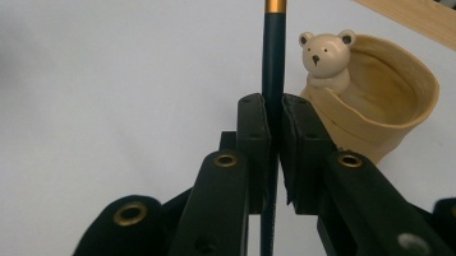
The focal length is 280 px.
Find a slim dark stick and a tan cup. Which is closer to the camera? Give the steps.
Slim dark stick: at (273, 68), depth ≈ 8.5 cm
Tan cup: at (388, 108), depth ≈ 21.9 cm
Comparison: 8.5 < 21.9
Answer: slim dark stick
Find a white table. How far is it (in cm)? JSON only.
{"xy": [107, 55], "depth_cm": 29.5}
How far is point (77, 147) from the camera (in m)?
0.239
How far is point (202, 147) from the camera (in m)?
0.237
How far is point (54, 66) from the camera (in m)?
0.287
